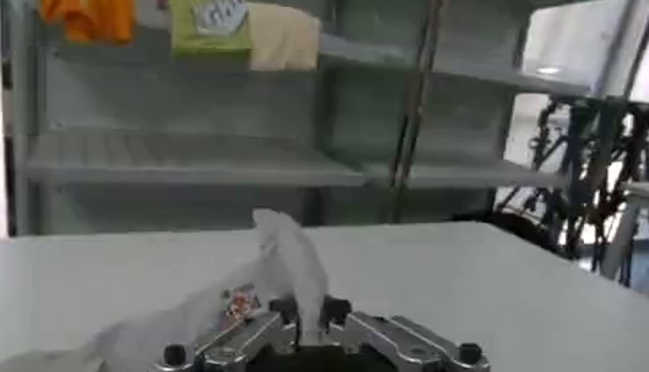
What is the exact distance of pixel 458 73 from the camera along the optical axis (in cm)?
144.9

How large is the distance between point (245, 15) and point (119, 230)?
799 mm

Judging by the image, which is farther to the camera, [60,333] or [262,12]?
[262,12]

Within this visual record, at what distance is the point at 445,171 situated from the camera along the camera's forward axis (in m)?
1.646

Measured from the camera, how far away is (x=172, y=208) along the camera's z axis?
145.9 centimetres

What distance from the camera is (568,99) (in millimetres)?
2134

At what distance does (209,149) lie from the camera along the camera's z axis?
132.7 cm

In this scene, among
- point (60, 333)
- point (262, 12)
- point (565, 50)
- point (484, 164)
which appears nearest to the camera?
point (60, 333)

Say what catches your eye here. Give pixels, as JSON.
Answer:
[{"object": "grey cloth", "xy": [287, 257]}]

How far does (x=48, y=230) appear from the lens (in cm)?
128.7

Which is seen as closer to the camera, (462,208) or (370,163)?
(370,163)

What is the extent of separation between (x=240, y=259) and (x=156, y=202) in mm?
1000

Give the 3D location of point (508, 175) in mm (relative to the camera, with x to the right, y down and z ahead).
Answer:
(697, -40, 1776)

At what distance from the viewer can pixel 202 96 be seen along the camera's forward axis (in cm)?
143.7

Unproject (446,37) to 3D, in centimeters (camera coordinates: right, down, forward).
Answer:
(49.0, -60.5, 188.1)

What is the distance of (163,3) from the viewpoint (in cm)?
104.7

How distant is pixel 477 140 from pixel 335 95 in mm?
845

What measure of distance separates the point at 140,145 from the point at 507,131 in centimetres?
162.9
